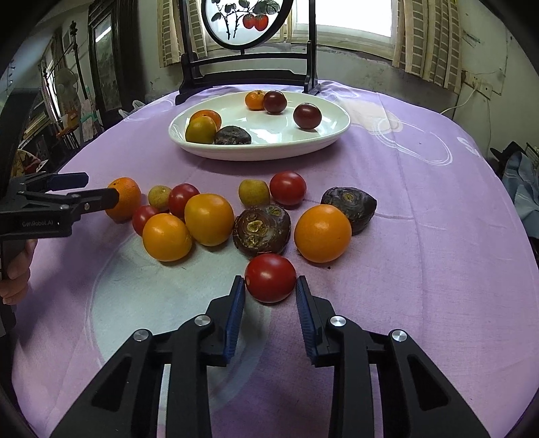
Question: So the gripper opens to 40 mm. Is the red tomato at (x=270, y=276) narrow enough for it? Answer yes or no.
Answer: yes

Question: From the plate at (x=265, y=153) to the red tomato at (x=270, y=276): what is the 3D move in camera-relative left/right, up/down and forward/back? In mm, please.
Answer: right 4 mm, then down 97 mm, then back 75 mm

Question: On screen, must the brown fruit at (x=262, y=229) move down or up to reach the plate at (x=265, y=153)?
Answer: up

